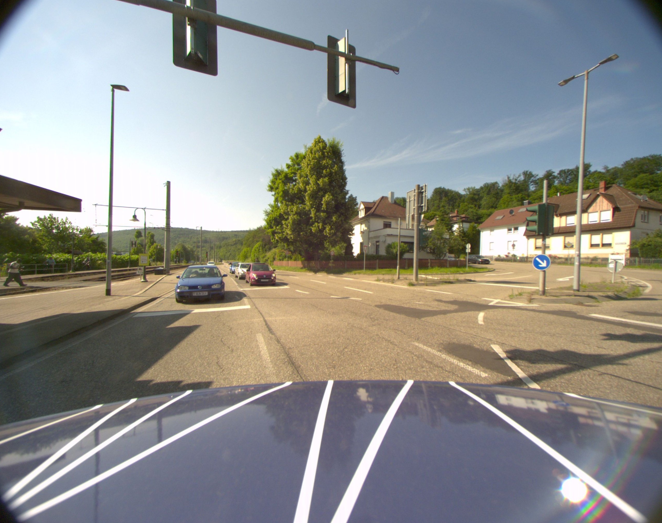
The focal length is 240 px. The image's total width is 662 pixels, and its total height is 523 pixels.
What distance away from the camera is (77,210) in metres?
7.65

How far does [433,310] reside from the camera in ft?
25.7

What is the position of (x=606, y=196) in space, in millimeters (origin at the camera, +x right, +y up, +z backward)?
(37485, 8893, -32192)

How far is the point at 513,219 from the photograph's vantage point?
4341cm

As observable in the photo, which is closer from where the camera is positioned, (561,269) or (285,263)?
(561,269)

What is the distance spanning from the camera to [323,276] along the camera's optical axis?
24.2 meters

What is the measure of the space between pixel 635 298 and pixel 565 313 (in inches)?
209

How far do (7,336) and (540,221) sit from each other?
53456mm

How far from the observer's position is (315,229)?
2630cm

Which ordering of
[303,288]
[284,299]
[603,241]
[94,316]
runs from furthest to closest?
[603,241] > [303,288] > [284,299] > [94,316]

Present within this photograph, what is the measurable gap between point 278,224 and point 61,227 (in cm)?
4987

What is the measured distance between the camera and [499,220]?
46.1 meters

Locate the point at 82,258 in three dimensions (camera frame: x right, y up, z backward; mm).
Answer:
(-36857, 505, -34909)

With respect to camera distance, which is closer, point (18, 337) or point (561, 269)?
point (18, 337)

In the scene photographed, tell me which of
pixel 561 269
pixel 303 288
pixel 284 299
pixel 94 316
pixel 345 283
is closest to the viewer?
pixel 94 316

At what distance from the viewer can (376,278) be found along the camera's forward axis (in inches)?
837

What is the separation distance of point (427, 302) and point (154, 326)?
902 centimetres

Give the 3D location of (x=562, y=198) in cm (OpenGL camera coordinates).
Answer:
(3862, 1044, -3950)

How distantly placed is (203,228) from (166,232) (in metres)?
36.6

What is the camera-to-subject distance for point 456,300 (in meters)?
9.84

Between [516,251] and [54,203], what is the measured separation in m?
53.7

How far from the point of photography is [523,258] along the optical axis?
38.7 meters

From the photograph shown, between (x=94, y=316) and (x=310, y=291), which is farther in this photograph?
(x=310, y=291)
